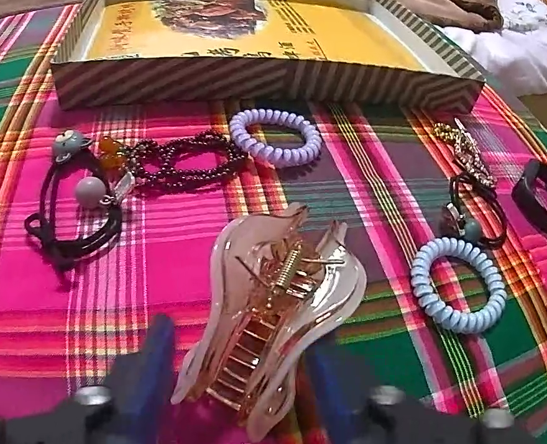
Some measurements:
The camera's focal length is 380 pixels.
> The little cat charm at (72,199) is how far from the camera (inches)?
6.7 inches
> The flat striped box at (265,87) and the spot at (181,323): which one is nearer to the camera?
the spot at (181,323)
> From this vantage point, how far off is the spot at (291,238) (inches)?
5.0 inches
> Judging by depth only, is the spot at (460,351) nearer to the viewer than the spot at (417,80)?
yes
